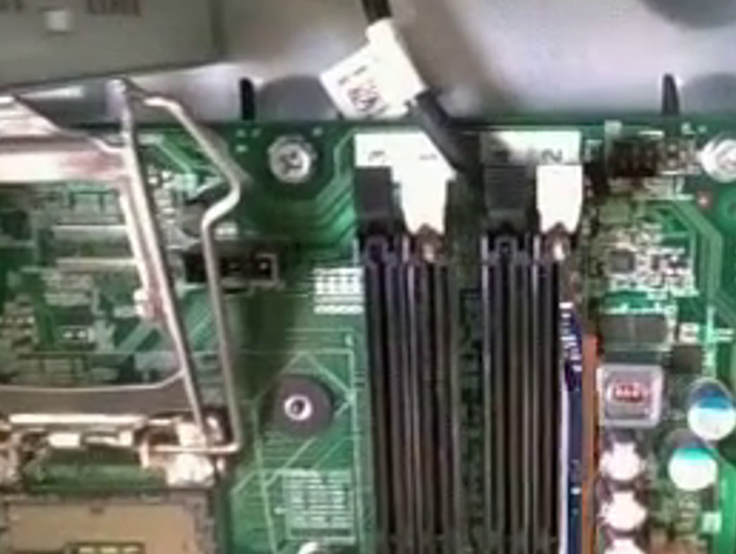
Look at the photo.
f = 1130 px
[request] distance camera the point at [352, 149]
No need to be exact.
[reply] Approx. 19 cm.
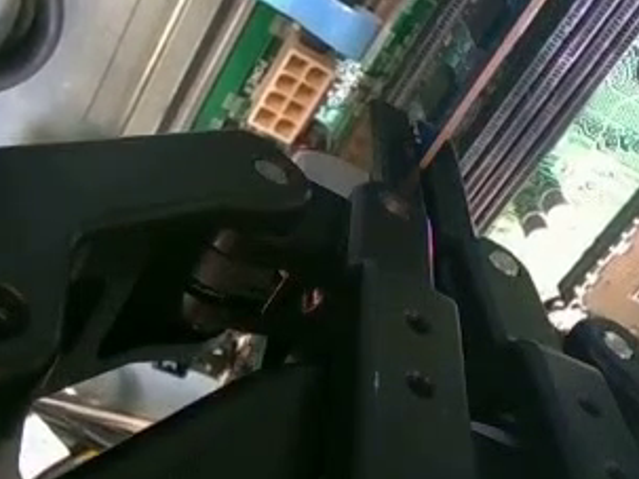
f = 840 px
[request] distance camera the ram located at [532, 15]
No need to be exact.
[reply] Approx. 15 cm.
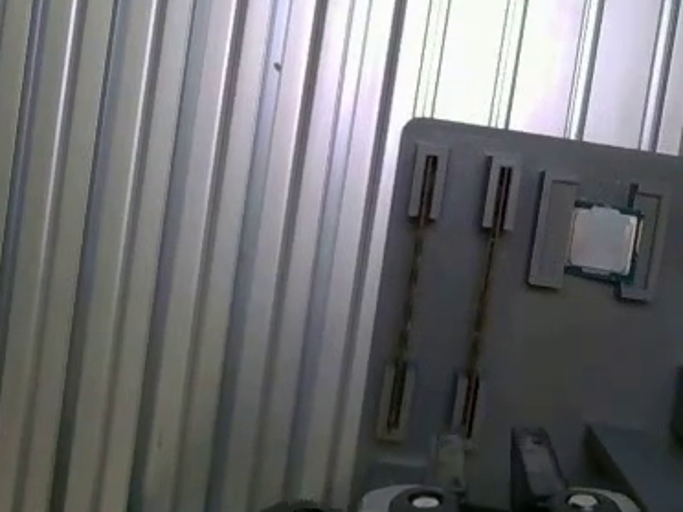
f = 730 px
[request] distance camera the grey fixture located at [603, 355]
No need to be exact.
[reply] Approx. 36 cm.
